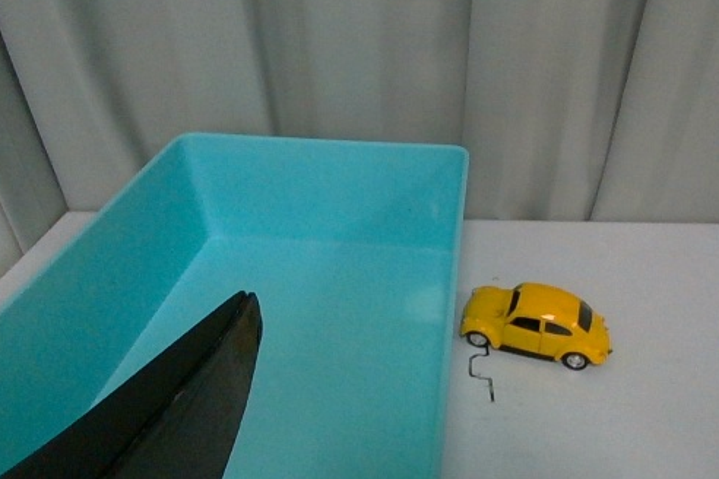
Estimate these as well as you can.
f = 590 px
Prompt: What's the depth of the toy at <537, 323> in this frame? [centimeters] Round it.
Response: 40 cm

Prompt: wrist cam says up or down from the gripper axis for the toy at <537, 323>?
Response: Down

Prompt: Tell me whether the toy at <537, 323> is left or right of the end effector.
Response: Right

